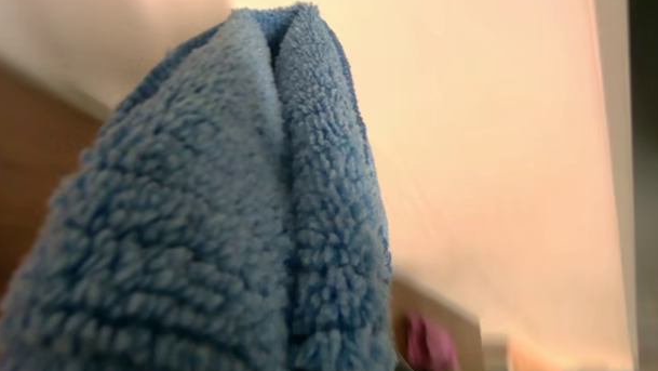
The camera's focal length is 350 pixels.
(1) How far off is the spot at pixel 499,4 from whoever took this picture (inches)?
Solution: Roughly 10.6 inches
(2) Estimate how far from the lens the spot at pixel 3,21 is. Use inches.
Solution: Roughly 9.8 inches
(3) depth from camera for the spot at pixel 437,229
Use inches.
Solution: Roughly 21.2 inches
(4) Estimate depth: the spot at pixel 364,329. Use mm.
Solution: Roughly 66 millimeters
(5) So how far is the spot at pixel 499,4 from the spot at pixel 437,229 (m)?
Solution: Roughly 0.341 meters
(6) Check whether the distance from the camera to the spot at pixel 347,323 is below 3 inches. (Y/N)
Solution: Y
